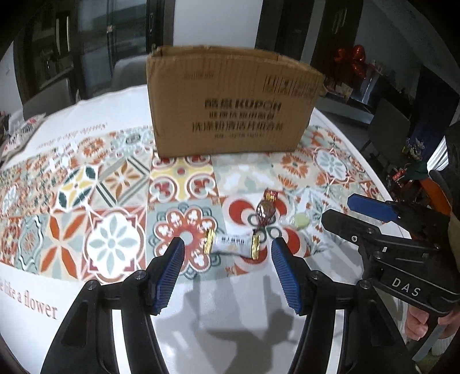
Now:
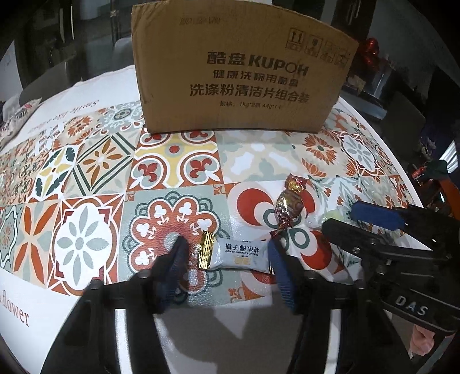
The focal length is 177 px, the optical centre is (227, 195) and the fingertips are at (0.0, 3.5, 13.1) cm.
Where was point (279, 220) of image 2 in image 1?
[259, 221]
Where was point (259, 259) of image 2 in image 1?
[244, 247]
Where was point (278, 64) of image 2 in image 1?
[257, 103]
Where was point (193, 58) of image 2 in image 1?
[194, 104]
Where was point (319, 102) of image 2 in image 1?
[292, 128]
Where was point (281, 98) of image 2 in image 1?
[261, 129]
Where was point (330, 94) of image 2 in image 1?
[302, 121]
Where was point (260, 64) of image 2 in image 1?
[243, 105]
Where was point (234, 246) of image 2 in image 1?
[227, 239]
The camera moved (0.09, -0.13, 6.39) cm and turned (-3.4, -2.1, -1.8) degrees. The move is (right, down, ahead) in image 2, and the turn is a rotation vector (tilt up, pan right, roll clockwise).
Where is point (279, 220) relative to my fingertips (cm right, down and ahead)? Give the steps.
In image 1: (259, 221)
Lens distortion: too large to triangulate
Depth ≈ 13.6 cm
Right of the camera = (x − centre x) × depth ÷ focal length = (279 − 227) × 13.6 ÷ 177 = 4.0 cm
Down from the camera = (y − centre y) × depth ÷ focal length = (220 − 195) × 13.6 ÷ 177 = 1.9 cm
Offset = (right, down, depth) − fingertips = (4.0, 1.9, 13.6) − (0.0, 3.5, 13.1) = (4.0, -1.6, 0.5) cm
If I closed now, would that point be between the fingertips? maybe
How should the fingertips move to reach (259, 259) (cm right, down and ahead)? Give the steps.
In image 1: (244, 247)
Lens distortion: too large to triangulate
Depth ≈ 11.4 cm
Right of the camera ≈ 2.2 cm
Down from the camera ≈ 4.3 cm
Offset = (right, down, depth) − fingertips = (2.2, 4.3, 11.4) − (0.0, 3.5, 13.1) = (2.2, 0.8, -1.7) cm
If I closed now, would that point be between the fingertips? maybe
